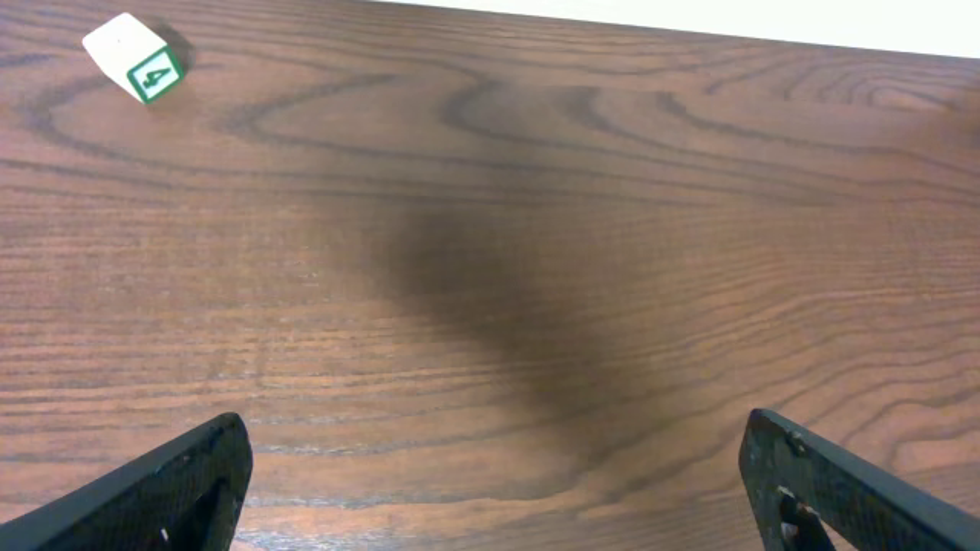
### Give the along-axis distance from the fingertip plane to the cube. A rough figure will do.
221 mm

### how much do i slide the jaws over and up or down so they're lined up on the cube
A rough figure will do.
196 mm left and 69 mm up

